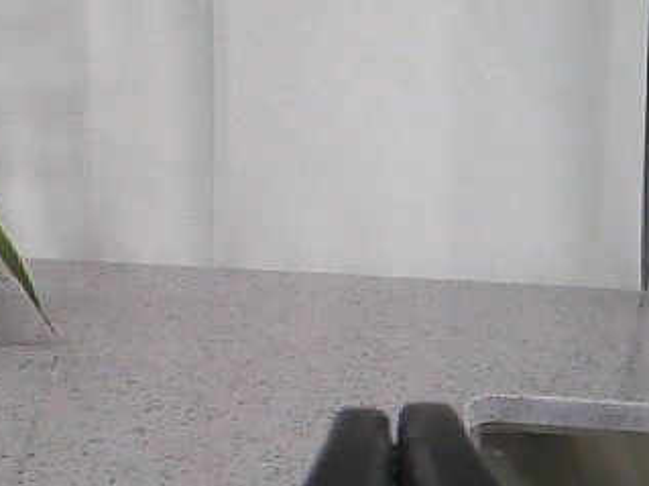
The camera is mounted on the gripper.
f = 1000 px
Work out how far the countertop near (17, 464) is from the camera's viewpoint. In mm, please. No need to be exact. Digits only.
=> 400
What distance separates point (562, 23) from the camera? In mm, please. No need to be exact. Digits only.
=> 575
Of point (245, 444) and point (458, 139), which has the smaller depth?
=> point (245, 444)
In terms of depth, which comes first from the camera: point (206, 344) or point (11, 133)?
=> point (206, 344)
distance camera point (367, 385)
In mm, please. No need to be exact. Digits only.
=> 482
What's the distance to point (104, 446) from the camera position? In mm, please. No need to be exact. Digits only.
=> 416
